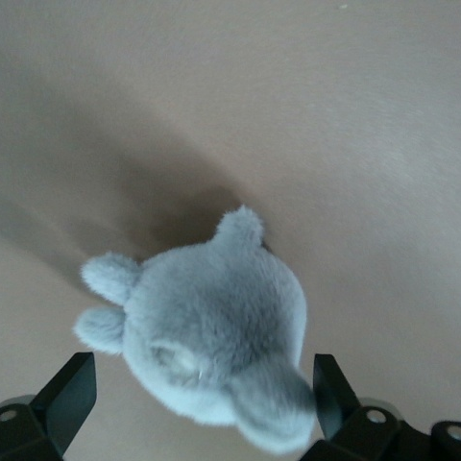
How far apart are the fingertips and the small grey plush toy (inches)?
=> approx. 1.4 inches
